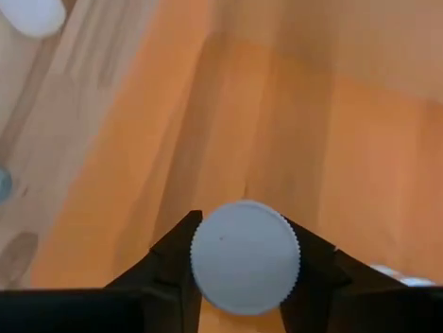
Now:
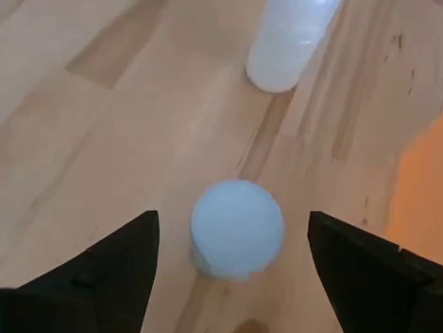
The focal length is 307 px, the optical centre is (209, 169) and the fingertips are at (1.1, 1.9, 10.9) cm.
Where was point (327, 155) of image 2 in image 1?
[93, 85]
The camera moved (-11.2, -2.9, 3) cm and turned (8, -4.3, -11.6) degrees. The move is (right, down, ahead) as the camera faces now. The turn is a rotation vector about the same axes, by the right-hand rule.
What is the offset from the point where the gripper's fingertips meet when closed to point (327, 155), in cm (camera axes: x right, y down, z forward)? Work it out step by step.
In image 1: (93, 85)
Lens distortion: small
Corrected for the turn = (93, 85) rotated by (-8, 4.3, 11.6) degrees = (136, 113)
Disparity in x = 136 - 327 = -191 px
Pixels from centre = 136 - 209 = -73 px
Depth = (focal length · move right - pixels from centre · move ahead) / disparity = (307 · (-11.2) - (-73) · 3) / (-191) = (-3438.4 - (-219)) / (-191) = -3219.4 / (-191) = 16.9 cm
Right of the camera = (x - centre x) · depth / focal length = (327 - 209) · 16.9 / 307 = 6.5 cm
Down from the camera = (y - centre y) · depth / focal length = (155 - 169) · 16.9 / 307 = -0.8 cm
Offset = (right, down, depth) - fingertips = (6.5, -0.8, 16.9) - (1.1, 1.9, 10.9) = (5.4, -2.7, 6.0) cm
Between the fingers? no
